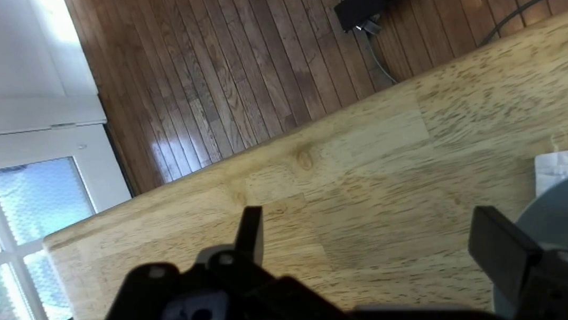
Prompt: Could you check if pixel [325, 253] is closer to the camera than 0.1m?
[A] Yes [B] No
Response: [B] No

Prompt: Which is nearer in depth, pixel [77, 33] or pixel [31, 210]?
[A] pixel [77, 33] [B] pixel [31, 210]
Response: [B] pixel [31, 210]

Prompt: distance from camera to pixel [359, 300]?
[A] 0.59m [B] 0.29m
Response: [B] 0.29m

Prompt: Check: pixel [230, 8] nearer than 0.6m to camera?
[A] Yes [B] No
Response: [B] No

